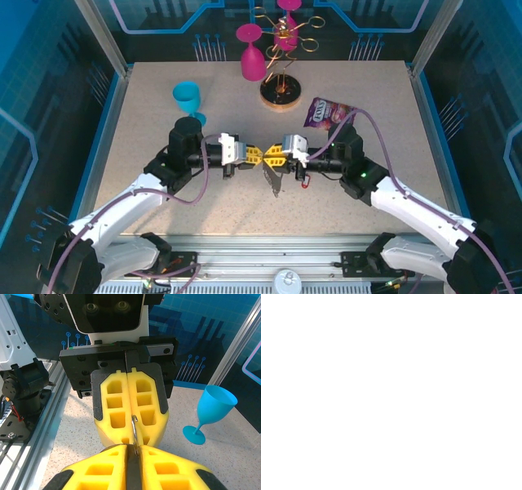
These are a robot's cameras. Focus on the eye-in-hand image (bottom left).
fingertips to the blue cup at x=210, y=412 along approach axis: 28cm
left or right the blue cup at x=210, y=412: right
